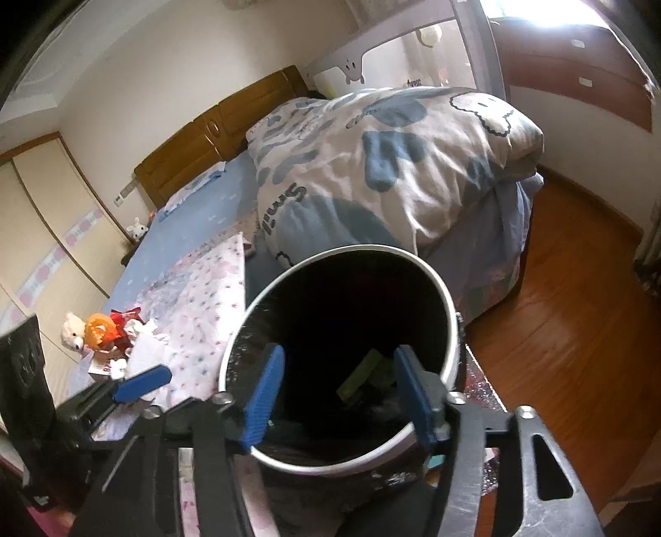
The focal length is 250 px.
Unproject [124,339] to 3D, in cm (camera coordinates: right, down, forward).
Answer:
(-31.0, 8.2, 27.0)

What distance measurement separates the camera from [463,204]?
332 mm

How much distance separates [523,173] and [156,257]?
137.1 cm

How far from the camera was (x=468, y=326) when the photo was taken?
74.3cm

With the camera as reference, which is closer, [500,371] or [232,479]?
[232,479]

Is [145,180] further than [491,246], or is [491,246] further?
[145,180]

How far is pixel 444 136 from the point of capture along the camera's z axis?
320mm

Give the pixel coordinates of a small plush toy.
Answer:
(72, 335)

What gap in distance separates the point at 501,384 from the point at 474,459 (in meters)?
0.74

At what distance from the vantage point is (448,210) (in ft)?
1.07

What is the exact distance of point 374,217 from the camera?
0.33 meters

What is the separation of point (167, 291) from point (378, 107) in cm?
59.8

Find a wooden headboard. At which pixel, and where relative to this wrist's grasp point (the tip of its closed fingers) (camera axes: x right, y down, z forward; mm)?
(215,136), offset (-1068, -1334, 1665)

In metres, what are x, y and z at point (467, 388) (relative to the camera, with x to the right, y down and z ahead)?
(0.274, 0.218, 0.447)

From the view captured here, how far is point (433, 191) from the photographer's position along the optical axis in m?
0.32

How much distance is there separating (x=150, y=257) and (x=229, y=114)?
1.49 metres

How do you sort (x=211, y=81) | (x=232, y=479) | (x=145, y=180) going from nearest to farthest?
(x=232, y=479) → (x=211, y=81) → (x=145, y=180)

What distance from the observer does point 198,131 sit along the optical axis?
5.615 ft

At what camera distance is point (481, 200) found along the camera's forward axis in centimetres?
42.4
